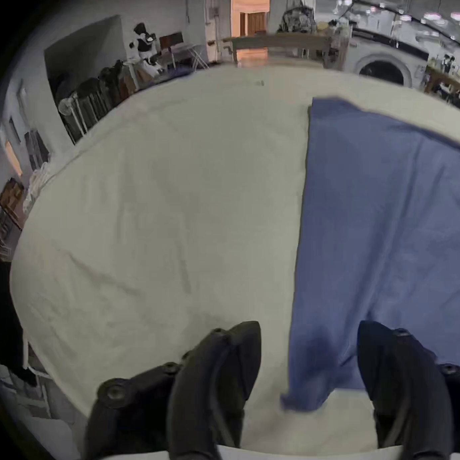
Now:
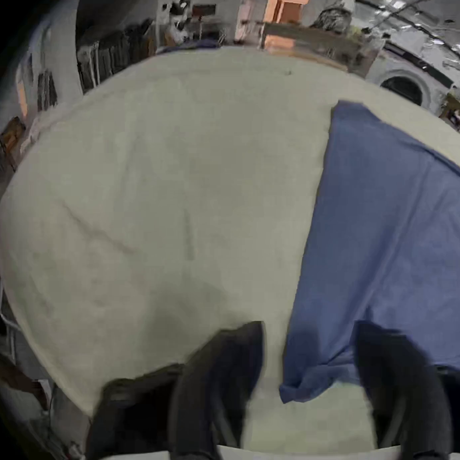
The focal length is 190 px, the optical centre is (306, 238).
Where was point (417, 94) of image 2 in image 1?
[397, 74]
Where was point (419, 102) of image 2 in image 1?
[401, 82]
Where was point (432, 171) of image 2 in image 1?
[423, 150]
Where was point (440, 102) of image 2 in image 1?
[422, 78]
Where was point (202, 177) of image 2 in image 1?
[189, 204]
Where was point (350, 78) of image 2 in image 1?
[326, 74]
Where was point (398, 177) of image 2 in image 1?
[388, 162]
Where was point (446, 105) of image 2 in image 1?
[429, 79]
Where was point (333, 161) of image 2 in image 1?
[316, 161]
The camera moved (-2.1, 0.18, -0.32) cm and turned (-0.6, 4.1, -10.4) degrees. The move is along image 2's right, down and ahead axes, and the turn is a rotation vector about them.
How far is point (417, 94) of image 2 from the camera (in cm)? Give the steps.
In image 1: (397, 74)
Lens distortion: too large to triangulate
Depth by eye ≈ 97.3 cm
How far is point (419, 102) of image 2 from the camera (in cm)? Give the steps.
In image 1: (401, 82)
Lens distortion: too large to triangulate
Depth by eye ≈ 102.3 cm
